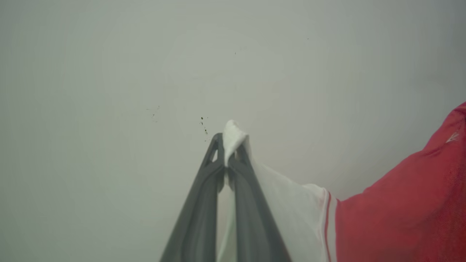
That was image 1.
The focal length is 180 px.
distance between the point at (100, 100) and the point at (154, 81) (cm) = 11.2
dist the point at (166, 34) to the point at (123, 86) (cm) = 14.3
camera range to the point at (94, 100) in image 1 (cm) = 34.6
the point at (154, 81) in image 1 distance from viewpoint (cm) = 36.5
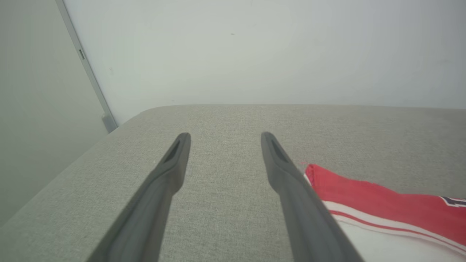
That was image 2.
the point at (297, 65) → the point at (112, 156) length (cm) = 57.3
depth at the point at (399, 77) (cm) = 54.7
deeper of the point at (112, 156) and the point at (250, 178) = point at (112, 156)
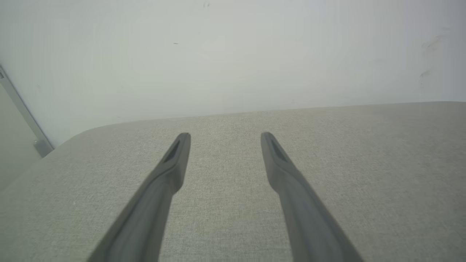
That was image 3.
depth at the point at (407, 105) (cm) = 42.4
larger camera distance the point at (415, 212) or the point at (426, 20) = point at (426, 20)
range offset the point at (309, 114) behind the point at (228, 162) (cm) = 12.5
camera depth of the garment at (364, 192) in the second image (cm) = 20.8
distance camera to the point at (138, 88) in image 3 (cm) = 60.7
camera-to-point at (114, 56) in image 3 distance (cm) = 55.5
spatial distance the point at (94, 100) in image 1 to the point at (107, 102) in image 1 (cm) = 2.4
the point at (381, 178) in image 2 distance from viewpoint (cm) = 22.8
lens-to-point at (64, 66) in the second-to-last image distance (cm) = 64.3
